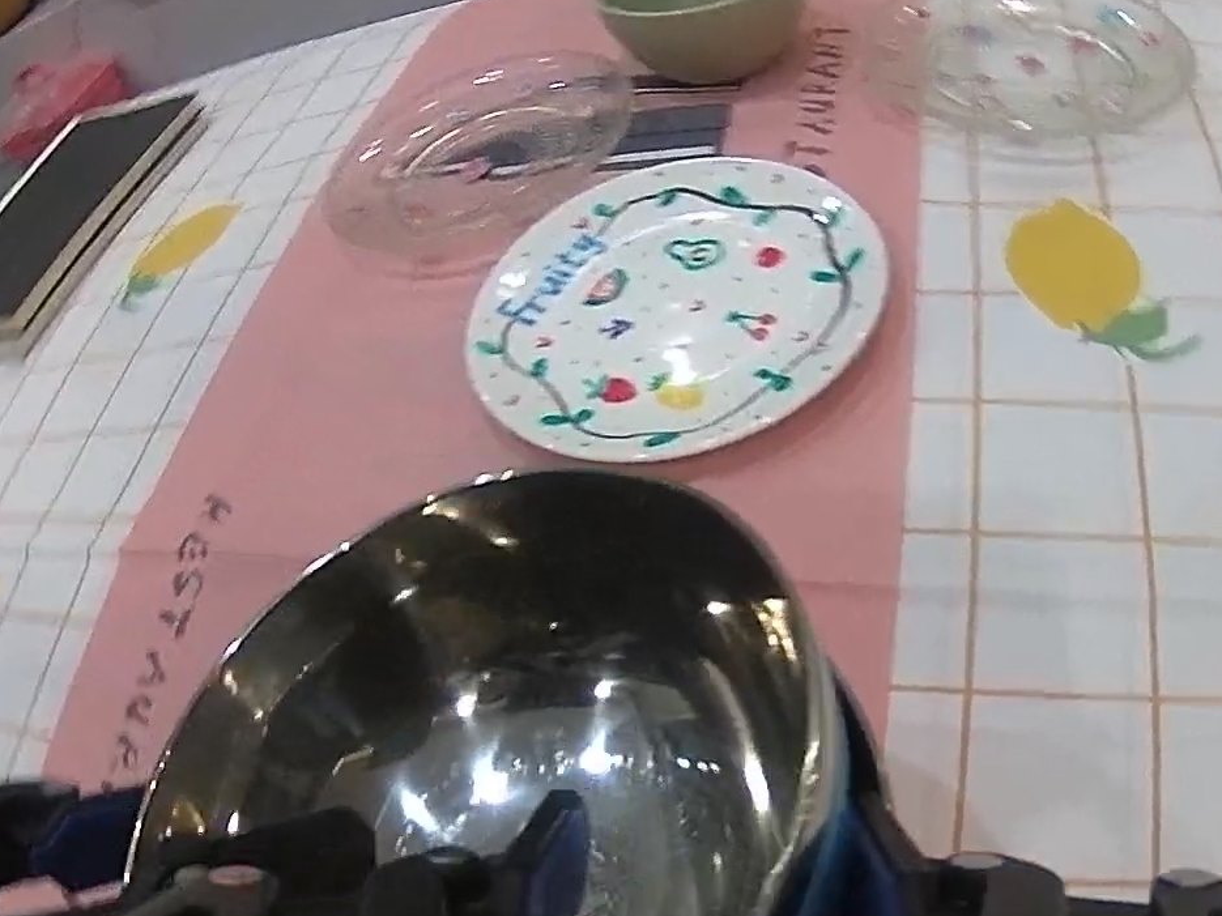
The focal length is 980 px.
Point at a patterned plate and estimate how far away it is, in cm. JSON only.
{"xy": [682, 306], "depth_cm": 33.1}
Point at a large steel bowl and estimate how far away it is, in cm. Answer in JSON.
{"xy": [523, 637], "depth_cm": 17.3}
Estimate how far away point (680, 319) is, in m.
0.328
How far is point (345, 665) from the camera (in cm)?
17.0
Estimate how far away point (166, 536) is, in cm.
34.1
